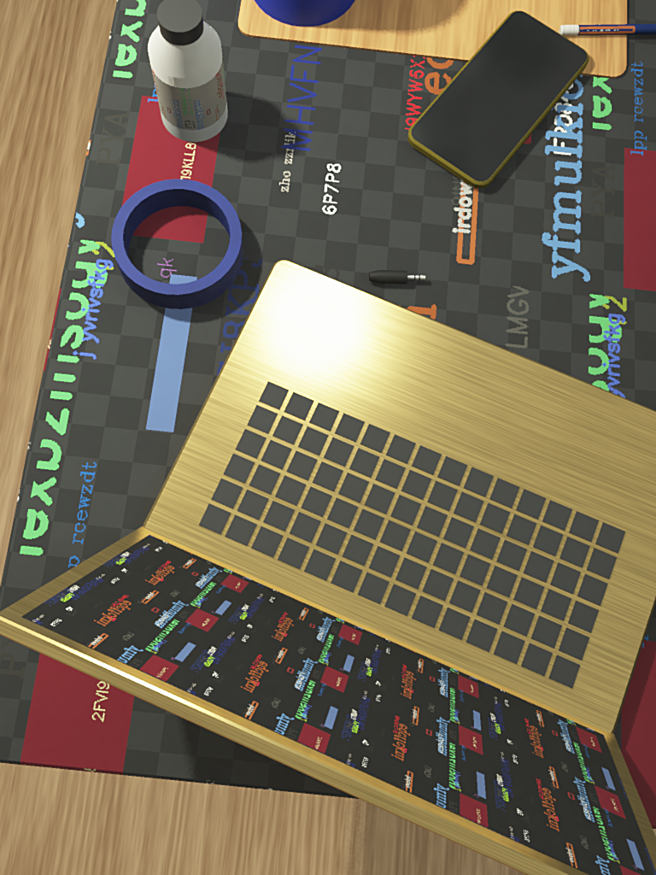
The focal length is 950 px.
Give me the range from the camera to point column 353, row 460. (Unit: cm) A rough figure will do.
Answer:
Point column 353, row 460 sits about 64 cm away.
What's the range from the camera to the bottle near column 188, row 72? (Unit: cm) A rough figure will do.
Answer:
It's roughly 65 cm from the lens.
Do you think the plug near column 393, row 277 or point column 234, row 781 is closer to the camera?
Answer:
That would be point column 234, row 781.
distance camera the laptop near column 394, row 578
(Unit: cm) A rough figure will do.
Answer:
I'd estimate 62 cm.
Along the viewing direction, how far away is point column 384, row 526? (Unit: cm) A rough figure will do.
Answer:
Around 63 cm.
